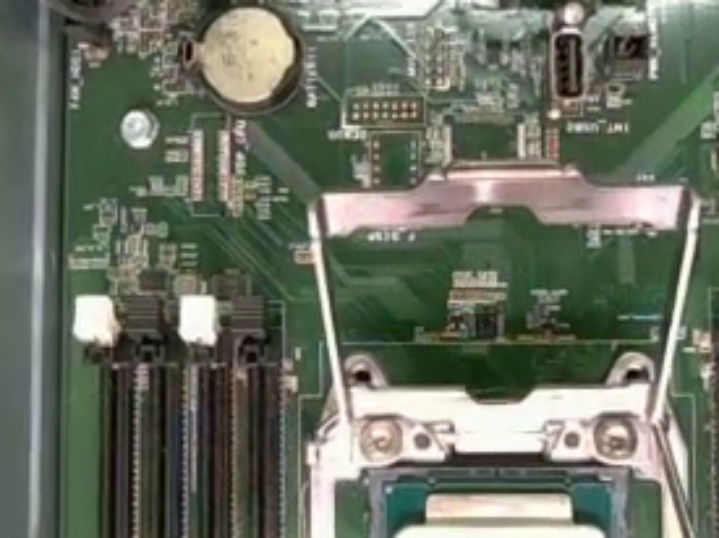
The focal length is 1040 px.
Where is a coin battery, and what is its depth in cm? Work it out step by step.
Pixel: (244, 56)
Endpoints: (249, 6), (249, 113)
Size in the image = 113 - 6 = 107 px
Actual size ≈ 2.2 cm
Distance from the camera = focal length · actual size / size in the image = 1040 · 2.2 / 107 = 21.4 cm
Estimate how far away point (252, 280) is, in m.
0.215
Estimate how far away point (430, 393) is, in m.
0.203
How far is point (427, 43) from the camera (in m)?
0.216
